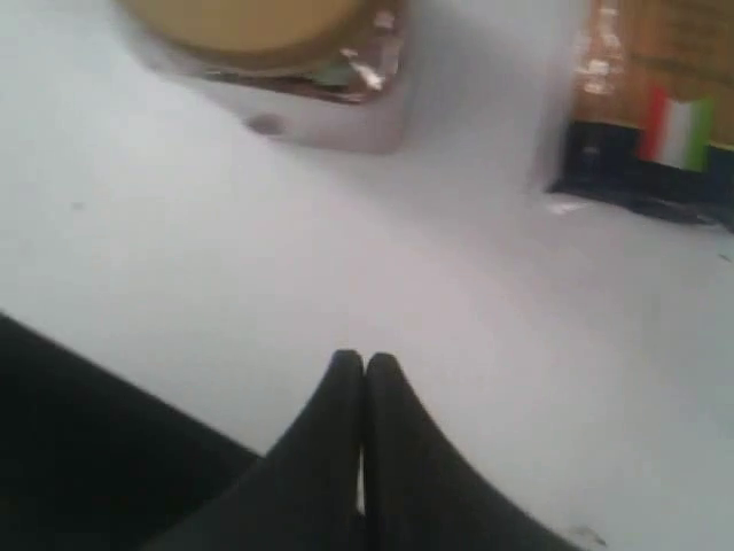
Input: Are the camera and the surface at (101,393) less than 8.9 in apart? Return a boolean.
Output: False
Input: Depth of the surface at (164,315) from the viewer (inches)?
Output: 12.5
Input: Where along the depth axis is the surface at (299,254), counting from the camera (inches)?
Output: 12.2
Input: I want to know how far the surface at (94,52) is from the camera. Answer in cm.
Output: 31.9
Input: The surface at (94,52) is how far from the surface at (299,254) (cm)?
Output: 16.2
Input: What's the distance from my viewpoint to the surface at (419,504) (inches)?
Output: 2.7
